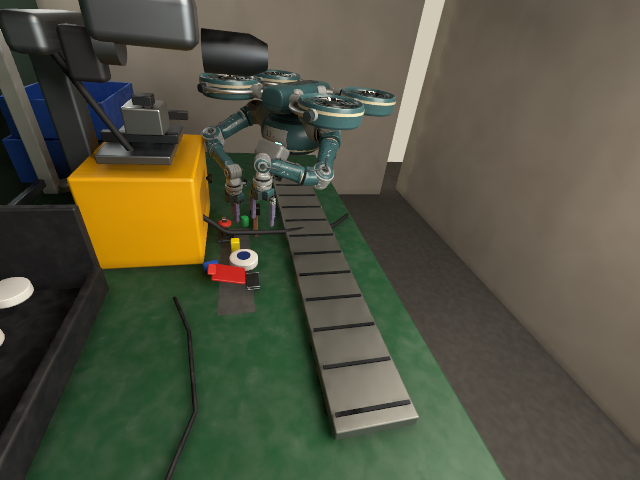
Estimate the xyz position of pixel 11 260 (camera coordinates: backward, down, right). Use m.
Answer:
(-0.932, 0.060, -0.908)

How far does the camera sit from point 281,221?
155.9 centimetres

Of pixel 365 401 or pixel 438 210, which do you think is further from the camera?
pixel 438 210

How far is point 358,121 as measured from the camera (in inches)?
43.59

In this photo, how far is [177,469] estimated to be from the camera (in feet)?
2.228

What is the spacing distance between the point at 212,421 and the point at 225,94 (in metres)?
1.137

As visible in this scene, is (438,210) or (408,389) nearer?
(408,389)

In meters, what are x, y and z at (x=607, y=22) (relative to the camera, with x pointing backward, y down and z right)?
(-1.624, -1.116, 1.475)

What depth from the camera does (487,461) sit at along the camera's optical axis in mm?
758

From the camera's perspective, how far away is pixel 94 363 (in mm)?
855

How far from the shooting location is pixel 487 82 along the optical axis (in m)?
2.410

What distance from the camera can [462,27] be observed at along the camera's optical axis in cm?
264.9

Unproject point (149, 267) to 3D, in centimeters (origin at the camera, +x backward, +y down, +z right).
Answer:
(-118.7, 10.3, -64.0)

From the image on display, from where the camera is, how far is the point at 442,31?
114.32 inches

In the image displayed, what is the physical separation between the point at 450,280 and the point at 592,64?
1561 millimetres

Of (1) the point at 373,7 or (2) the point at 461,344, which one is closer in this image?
(2) the point at 461,344

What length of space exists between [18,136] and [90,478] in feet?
5.312

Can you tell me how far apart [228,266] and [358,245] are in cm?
60.2

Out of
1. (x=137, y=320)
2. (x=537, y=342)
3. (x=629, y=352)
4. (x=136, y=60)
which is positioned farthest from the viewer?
(x=136, y=60)

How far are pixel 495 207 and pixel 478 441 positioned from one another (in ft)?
6.508

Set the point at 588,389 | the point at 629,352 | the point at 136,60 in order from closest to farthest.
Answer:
1. the point at 629,352
2. the point at 588,389
3. the point at 136,60

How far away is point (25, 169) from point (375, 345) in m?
1.858

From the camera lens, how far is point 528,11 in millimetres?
2054
